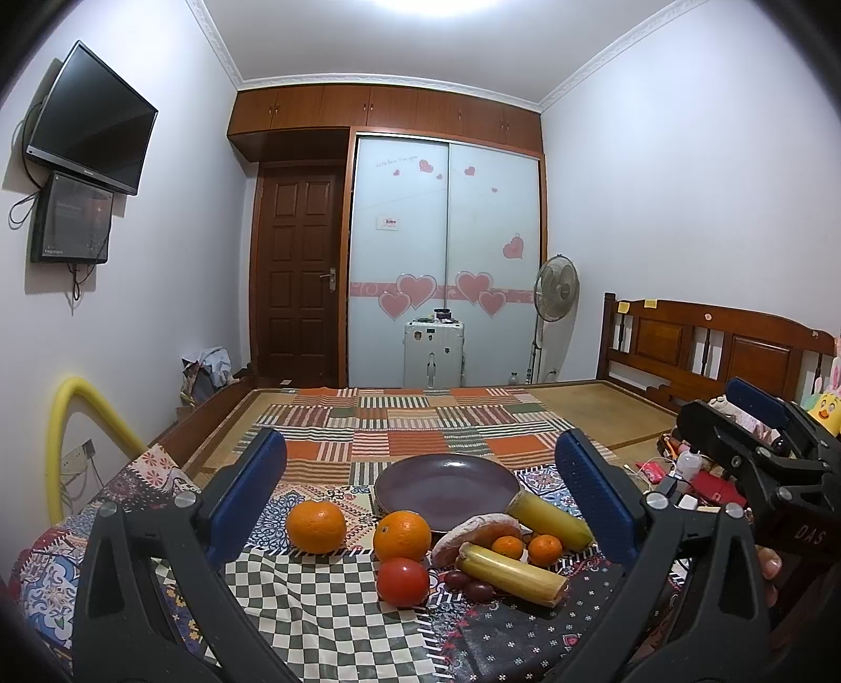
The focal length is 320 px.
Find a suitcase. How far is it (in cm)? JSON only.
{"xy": [433, 352], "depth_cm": 199.4}
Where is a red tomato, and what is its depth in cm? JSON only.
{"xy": [403, 581], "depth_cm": 22.1}
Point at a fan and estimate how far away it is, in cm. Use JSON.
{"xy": [554, 293], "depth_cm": 190.9}
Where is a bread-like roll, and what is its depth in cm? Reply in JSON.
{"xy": [475, 528], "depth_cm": 28.6}
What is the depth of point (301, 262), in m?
2.696
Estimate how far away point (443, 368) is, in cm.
200.3
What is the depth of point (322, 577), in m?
0.252
